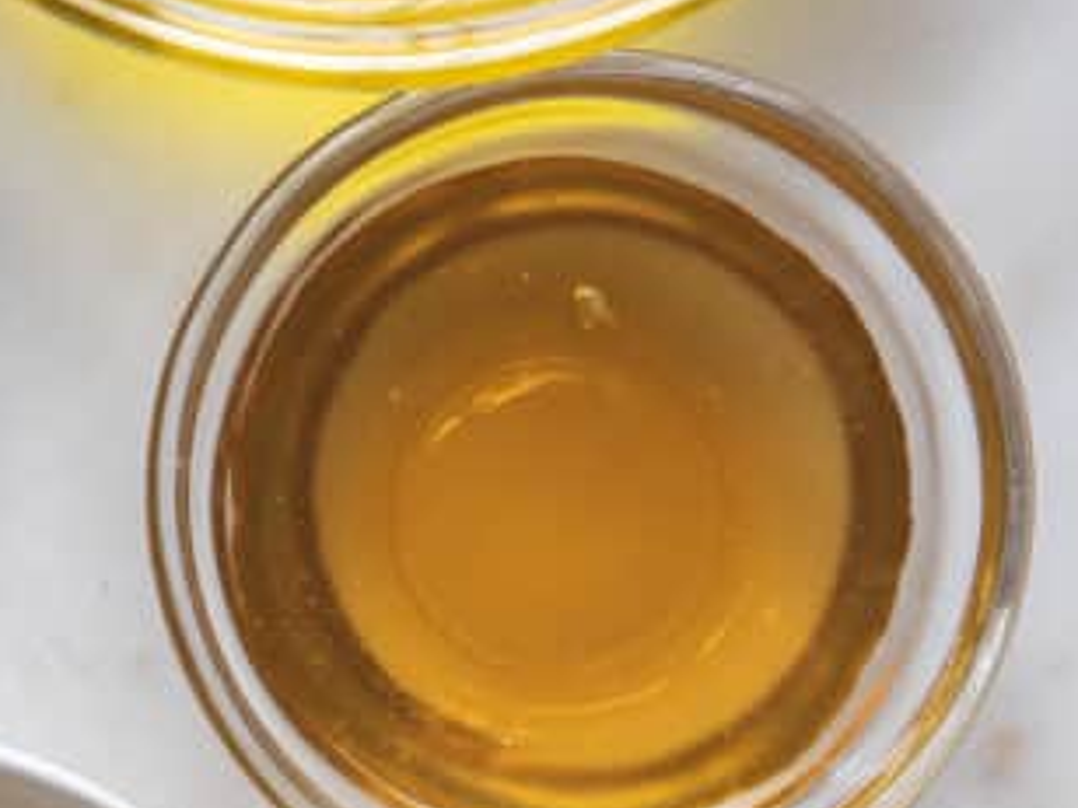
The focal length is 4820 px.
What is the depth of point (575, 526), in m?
0.355
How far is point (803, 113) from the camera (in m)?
0.346
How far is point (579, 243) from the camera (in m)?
0.356
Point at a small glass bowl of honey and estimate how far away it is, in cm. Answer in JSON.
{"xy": [593, 498], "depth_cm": 35.5}
